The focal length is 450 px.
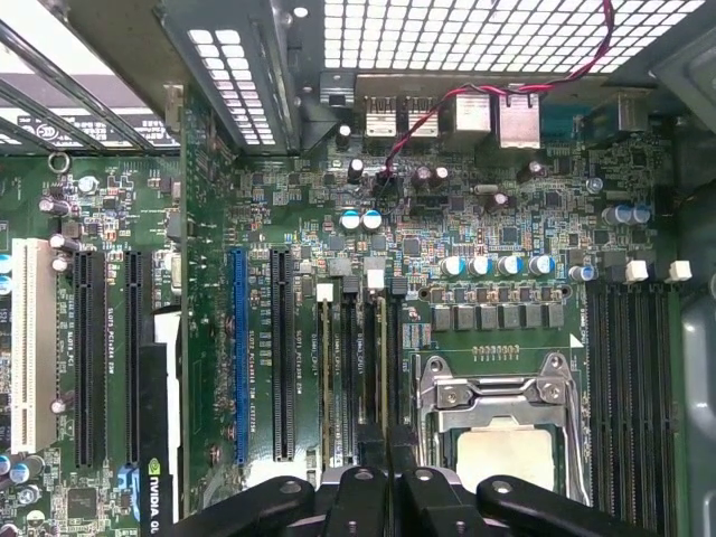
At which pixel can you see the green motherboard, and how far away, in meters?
(503, 224), 0.204 meters

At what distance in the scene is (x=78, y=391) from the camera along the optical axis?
7.12 inches

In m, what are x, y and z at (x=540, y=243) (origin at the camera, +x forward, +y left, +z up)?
(0.205, -0.086, 0.015)

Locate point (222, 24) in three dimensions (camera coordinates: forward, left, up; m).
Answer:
(0.100, 0.030, 0.057)

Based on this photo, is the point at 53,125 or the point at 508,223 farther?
the point at 508,223

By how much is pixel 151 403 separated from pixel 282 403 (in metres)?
0.075

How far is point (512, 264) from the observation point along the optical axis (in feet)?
0.642

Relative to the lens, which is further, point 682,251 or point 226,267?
point 682,251

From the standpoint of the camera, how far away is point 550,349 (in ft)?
0.667

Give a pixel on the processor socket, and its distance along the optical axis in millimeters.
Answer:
(503,437), 194 millimeters

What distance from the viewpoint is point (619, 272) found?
0.613ft

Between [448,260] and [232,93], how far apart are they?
110 millimetres

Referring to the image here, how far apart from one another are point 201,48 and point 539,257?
15.7cm

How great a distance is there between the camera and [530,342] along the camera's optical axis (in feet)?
0.665

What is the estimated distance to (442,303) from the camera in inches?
7.89

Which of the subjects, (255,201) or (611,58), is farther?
(255,201)

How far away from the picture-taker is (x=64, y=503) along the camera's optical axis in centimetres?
18.7

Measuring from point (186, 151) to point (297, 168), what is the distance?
77 millimetres

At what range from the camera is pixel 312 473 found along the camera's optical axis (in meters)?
0.193
